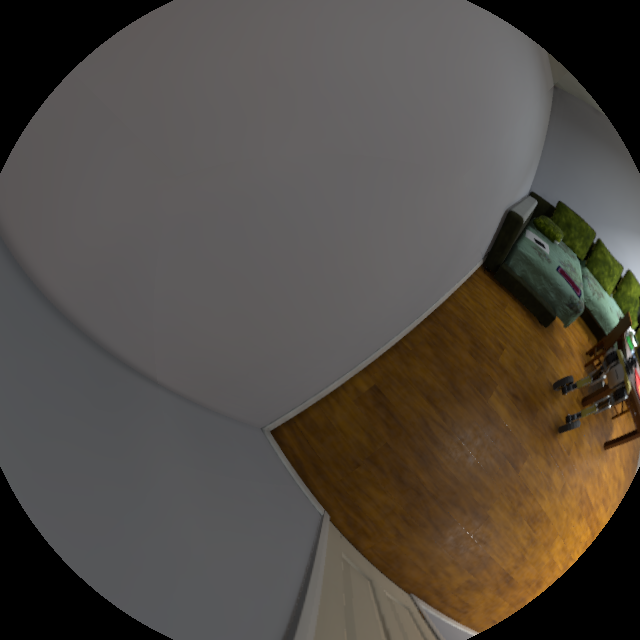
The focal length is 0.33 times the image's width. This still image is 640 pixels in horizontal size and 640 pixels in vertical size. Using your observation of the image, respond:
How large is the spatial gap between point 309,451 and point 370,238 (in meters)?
1.033

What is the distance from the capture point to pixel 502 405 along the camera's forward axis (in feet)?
3.121

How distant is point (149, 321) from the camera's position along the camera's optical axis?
266 mm

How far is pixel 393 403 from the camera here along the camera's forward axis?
1083 mm

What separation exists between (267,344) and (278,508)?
0.514 m

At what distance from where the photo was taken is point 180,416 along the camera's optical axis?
0.371 m

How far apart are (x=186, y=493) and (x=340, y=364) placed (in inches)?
31.68

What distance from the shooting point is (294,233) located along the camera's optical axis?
0.337 meters

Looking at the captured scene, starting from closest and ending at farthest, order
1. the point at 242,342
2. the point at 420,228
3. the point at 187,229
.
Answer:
the point at 187,229 < the point at 242,342 < the point at 420,228

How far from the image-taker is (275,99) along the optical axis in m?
0.156

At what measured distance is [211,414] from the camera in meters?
0.541

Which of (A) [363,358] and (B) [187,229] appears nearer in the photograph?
(B) [187,229]

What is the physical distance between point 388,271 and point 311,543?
91.4cm

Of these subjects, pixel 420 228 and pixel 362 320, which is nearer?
pixel 420 228

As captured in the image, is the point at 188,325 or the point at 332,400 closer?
the point at 188,325

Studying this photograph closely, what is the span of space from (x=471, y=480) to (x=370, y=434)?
2.352 feet

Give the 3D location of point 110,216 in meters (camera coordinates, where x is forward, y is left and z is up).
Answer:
(0.139, 0.246, 0.121)

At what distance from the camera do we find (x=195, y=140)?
0.149 m

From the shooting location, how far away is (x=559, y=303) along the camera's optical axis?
1.002m

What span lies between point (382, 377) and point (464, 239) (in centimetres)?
91.3

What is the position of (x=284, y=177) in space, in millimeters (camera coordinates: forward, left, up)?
(253, 51, 204)

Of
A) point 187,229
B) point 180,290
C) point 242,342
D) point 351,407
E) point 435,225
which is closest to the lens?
point 187,229

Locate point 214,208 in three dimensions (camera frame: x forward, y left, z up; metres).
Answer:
(0.228, 0.139, 0.146)
